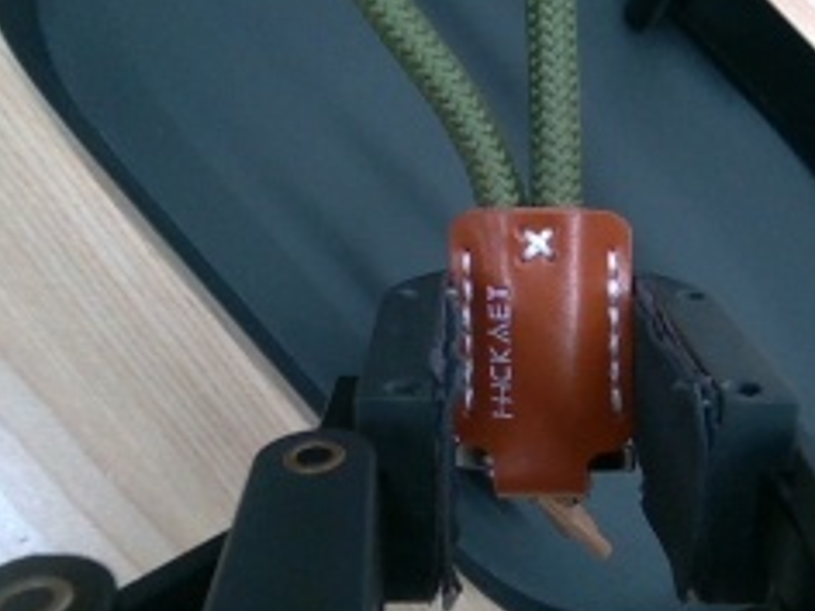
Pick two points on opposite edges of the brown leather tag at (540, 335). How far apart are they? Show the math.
True span ≈ 3.5 cm
Edges: (540, 208), (540, 495)
Span in the image = 495 - 208 = 287 px
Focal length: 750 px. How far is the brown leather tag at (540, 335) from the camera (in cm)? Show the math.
Depth = focal length · true span / span in the image = 750 · 3.5 / 287 = 9.1 cm
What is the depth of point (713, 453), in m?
0.074
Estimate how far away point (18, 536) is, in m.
0.188
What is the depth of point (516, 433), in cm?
9.3
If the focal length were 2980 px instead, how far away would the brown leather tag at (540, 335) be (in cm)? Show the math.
Depth = focal length · true span / span in the image = 2980 · 3.5 / 287 = 36.3 cm
